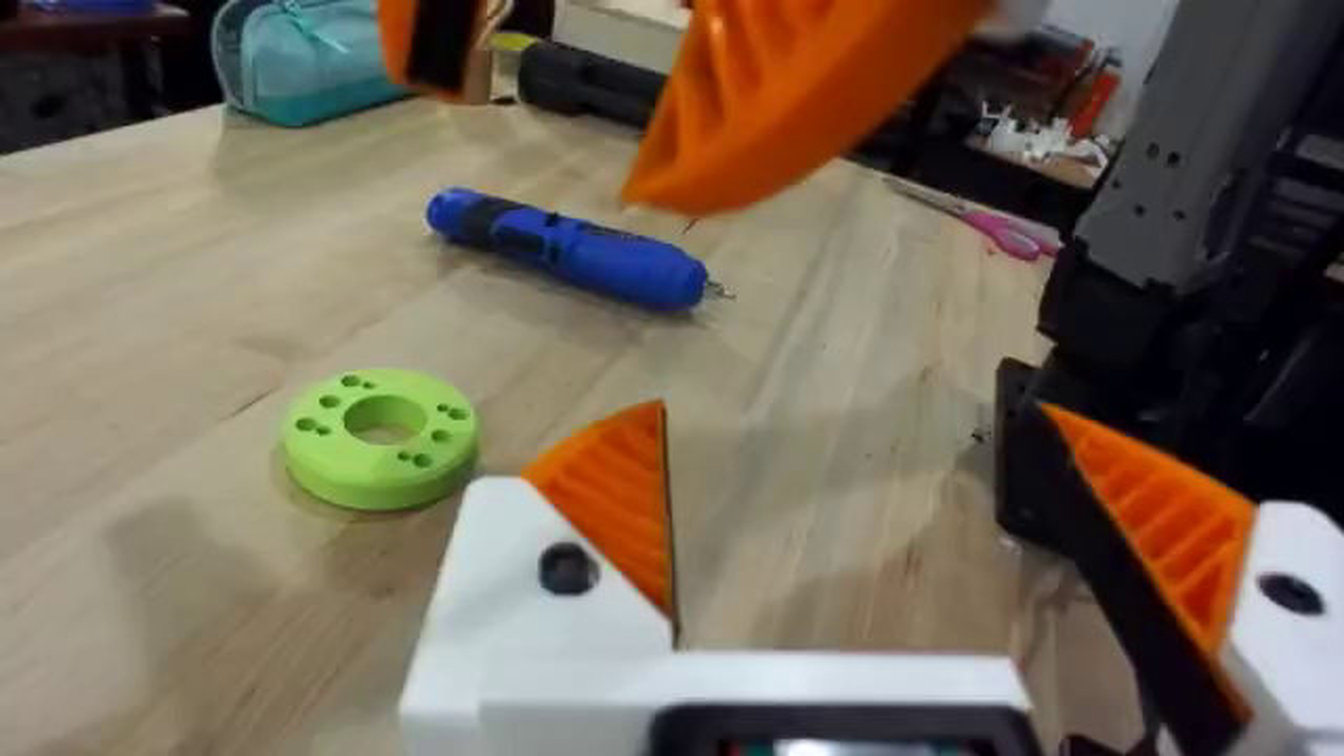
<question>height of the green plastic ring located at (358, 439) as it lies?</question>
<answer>It stands 2.1 centimetres high.</answer>
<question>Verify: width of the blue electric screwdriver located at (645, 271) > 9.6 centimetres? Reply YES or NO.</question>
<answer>NO.</answer>
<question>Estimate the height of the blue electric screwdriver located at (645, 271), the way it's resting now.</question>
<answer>It's 4.2 centimetres tall.</answer>
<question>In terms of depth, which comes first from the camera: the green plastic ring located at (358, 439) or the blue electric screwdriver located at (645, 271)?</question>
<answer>The green plastic ring is closer to the camera.</answer>
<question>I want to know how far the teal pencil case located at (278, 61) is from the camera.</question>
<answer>It's about 64.6 centimetres away.</answer>
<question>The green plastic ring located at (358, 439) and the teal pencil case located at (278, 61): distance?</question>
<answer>It comes to 45.3 centimetres.</answer>
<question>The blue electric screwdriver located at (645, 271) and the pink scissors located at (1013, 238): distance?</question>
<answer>About 50.2 centimetres, straight-line.</answer>
